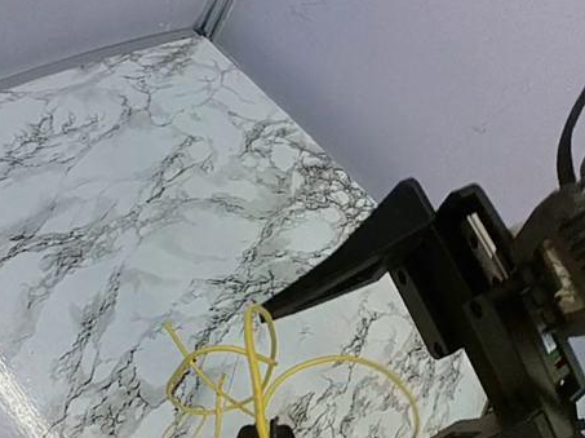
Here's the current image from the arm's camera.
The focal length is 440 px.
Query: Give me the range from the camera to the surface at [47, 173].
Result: 15.9 in
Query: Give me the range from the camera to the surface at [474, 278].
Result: 7.0 in
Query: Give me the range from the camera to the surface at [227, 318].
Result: 16.5 in
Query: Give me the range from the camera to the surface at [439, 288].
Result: 7.5 in
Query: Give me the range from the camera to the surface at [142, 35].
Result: 24.0 in
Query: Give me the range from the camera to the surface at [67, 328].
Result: 13.2 in
